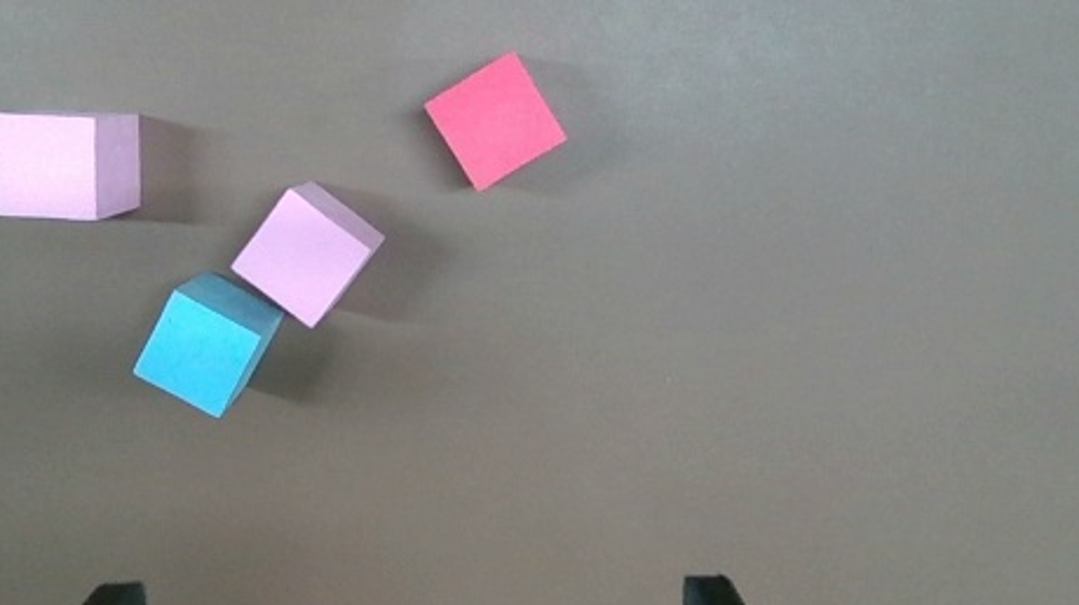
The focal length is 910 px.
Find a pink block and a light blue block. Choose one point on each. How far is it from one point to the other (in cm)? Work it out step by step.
Pink block: at (498, 125), depth: about 51.2 cm
Light blue block: at (209, 336), depth: about 53.7 cm
Gap across the image: about 20.9 cm
Depth gap = 53.7 - 51.2 = 2.5 cm
Total distance = sqrt(gap across the image^2 + depth gap^2) = sqrt(20.9^2 + 2.5^2) = 21.0 cm
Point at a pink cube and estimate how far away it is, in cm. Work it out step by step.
Location: (64, 162)
Edge pixels: (66, 113), (66, 219)
Size in the image = 219 - 113 = 106 px
Physical size: about 6.1 cm
Distance from the camera = focal length * physical size / size in the image = 910 * 6.1 / 106 = 52.4 cm
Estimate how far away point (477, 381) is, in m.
0.60
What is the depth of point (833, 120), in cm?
56.1
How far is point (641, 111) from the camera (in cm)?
56.5
